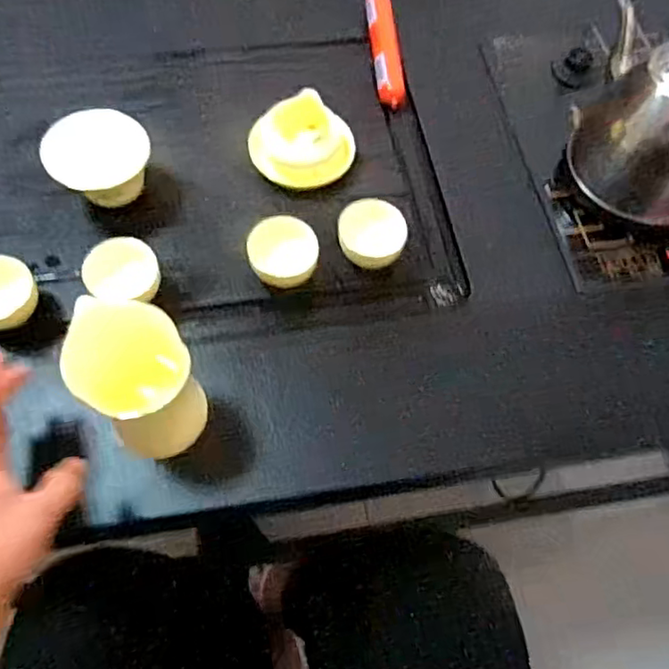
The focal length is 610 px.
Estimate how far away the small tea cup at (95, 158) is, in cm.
57.3
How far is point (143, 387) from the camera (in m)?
0.41
